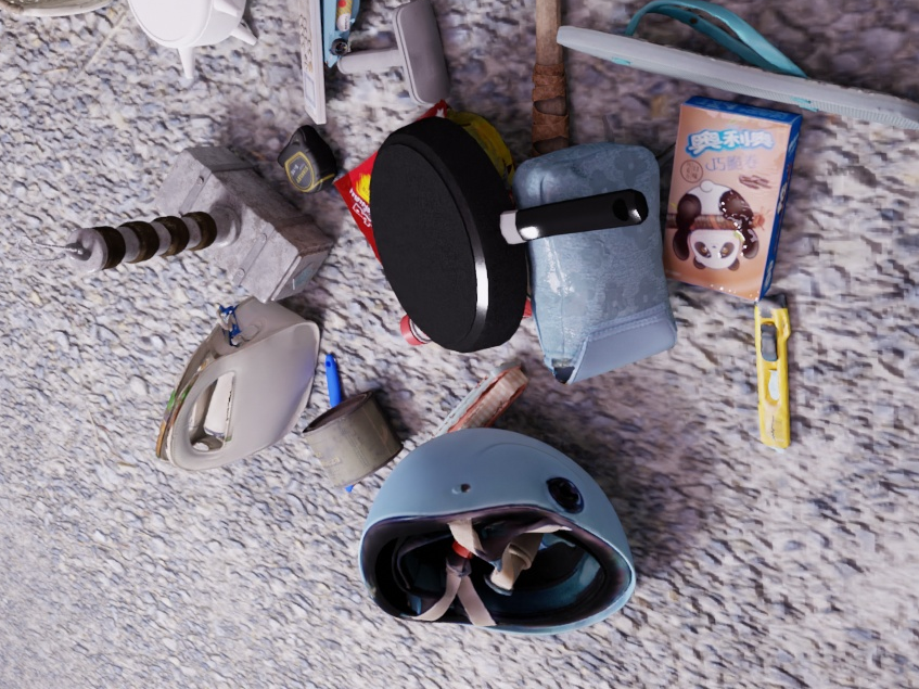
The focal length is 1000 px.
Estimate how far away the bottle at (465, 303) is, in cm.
95.7
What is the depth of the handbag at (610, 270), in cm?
81.4
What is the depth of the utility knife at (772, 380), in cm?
84.6
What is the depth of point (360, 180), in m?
0.921
